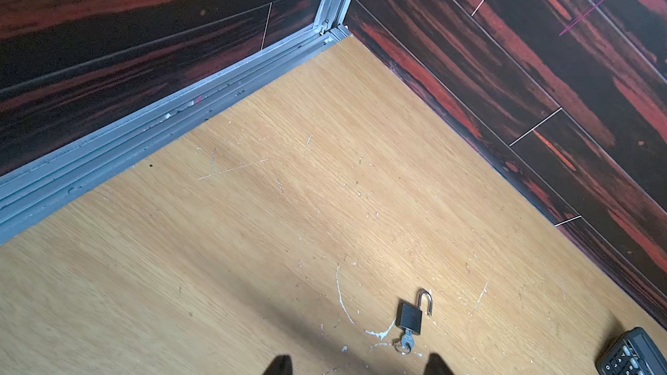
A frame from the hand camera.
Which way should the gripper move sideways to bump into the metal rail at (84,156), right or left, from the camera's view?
left
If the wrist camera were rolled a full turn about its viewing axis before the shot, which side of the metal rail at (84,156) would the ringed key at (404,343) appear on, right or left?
right
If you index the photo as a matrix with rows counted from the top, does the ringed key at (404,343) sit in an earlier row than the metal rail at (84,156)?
no
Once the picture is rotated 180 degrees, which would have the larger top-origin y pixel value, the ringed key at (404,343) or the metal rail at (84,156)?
the metal rail
